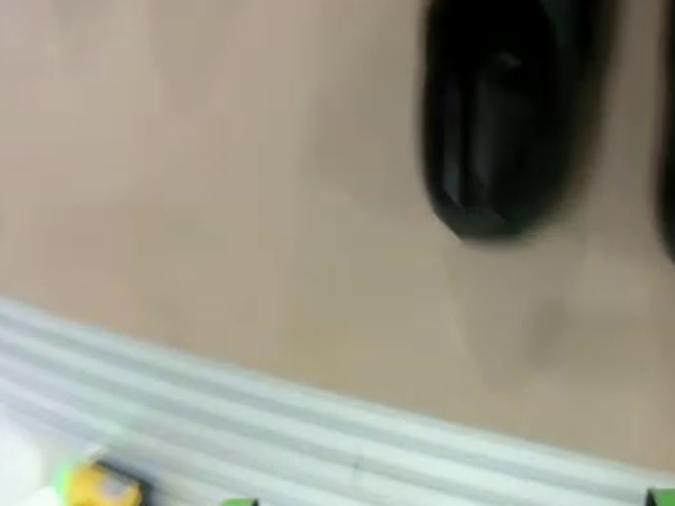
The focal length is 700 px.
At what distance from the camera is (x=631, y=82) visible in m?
0.344

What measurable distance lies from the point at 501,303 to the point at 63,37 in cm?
36.9

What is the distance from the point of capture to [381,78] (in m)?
0.398

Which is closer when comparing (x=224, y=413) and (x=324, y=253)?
(x=324, y=253)

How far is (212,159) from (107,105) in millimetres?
98

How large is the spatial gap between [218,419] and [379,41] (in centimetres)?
38.9

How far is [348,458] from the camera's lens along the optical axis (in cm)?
58.9

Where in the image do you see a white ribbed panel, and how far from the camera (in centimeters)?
(404, 470), 56.9 centimeters

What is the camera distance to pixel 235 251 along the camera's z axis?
449 millimetres

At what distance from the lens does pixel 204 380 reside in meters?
0.638

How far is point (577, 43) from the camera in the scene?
27.9cm

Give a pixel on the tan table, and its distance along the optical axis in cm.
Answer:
(115, 123), 47.5 cm

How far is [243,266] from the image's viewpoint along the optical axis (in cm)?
44.8

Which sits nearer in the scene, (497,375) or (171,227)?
(497,375)

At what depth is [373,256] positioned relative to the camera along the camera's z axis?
1.354 feet

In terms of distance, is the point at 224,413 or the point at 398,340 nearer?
the point at 398,340

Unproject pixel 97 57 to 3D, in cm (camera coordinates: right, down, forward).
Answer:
(-17.4, -14.1, 47.6)

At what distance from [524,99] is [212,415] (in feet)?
1.477

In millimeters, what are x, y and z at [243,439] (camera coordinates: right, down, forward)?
(-89, 168, 629)
